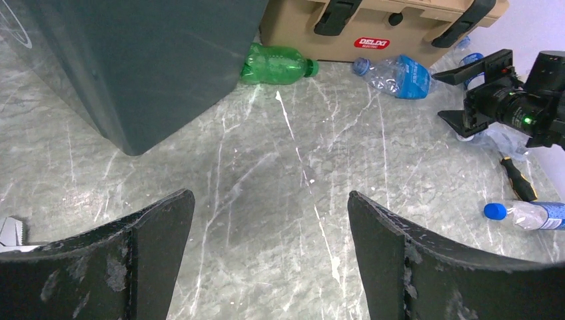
For the bin @ x=340, y=30 to line up with the gripper, a person would need to move it in this view to the left.
For the bottle @ x=275, y=66 to end up where the bin @ x=340, y=30 is, the camera-frame move is 10.5 centimeters right, 5.3 centimeters up and 1.6 centimeters back.
